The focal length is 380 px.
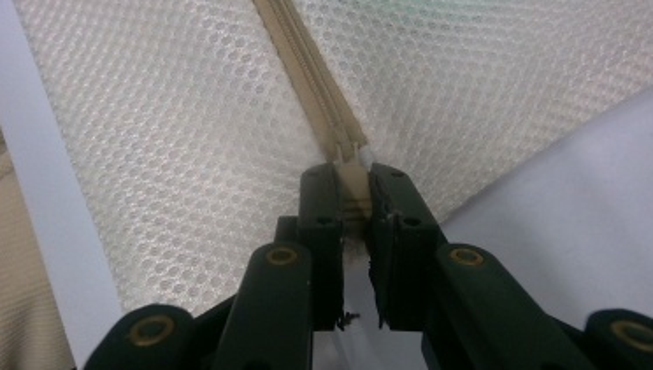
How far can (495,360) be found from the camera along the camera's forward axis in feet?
0.162

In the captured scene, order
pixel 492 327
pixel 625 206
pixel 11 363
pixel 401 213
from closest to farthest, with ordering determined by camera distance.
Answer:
pixel 492 327 → pixel 401 213 → pixel 625 206 → pixel 11 363

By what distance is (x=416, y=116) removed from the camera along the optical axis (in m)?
0.133

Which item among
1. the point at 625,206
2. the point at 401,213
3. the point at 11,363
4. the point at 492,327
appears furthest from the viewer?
the point at 11,363

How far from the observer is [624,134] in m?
0.134

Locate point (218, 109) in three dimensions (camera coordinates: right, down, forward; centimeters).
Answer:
(-3.7, -2.6, 13.0)

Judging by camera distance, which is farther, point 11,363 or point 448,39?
point 11,363

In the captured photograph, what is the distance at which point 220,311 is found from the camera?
0.213ft

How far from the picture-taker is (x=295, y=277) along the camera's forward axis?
2.53 inches

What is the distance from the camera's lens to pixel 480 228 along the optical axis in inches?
5.02

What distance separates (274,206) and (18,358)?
0.608 feet

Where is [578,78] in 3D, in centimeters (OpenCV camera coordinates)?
(8.6, -3.7, 13.2)

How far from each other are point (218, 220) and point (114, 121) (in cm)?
6.6

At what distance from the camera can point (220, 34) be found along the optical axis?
136 mm

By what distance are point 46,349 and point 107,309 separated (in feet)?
0.351

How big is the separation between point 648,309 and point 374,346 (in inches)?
3.47

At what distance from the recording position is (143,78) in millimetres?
138

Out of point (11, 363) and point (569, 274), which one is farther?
point (11, 363)

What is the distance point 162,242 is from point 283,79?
0.216ft

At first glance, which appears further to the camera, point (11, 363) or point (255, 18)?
point (11, 363)

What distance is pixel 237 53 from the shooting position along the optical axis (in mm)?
134

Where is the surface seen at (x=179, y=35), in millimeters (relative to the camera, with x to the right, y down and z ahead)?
(-54, -55, 138)

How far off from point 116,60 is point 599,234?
0.181 metres
